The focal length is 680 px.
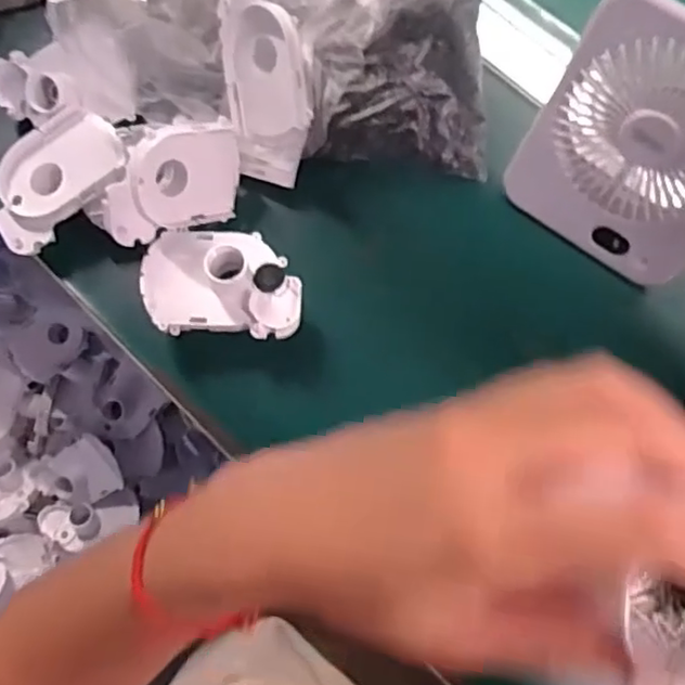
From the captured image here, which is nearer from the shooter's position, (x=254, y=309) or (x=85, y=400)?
(x=254, y=309)

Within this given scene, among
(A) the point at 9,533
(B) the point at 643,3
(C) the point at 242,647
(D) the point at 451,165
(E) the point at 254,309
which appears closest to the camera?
(B) the point at 643,3

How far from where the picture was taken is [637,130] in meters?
0.398

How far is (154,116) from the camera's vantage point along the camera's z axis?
496mm

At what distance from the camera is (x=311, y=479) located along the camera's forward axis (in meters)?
0.222

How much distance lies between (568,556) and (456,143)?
0.368 m

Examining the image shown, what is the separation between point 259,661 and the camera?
1.809ft

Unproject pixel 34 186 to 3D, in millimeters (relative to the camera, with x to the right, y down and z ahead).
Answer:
(-217, -109, 477)

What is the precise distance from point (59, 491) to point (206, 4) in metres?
0.535

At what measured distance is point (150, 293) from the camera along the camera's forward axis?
1.445 ft

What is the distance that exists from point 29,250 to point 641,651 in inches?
17.17

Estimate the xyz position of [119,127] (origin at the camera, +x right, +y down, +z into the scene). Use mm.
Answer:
(-157, -152, 479)

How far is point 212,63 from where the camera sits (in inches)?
18.93

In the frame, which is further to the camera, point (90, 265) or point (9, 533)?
point (9, 533)

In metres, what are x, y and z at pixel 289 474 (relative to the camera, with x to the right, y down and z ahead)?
(-0.018, 0.044, 0.227)

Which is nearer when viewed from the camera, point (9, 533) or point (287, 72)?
point (287, 72)

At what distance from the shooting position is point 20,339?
723mm

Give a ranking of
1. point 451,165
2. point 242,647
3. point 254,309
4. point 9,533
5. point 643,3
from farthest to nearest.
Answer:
1. point 9,533
2. point 242,647
3. point 451,165
4. point 254,309
5. point 643,3

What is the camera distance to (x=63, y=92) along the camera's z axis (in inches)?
18.66

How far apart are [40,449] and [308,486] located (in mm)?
614

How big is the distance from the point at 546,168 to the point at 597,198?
0.039m

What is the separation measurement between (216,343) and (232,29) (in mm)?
217

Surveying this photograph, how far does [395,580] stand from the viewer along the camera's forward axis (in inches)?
7.35
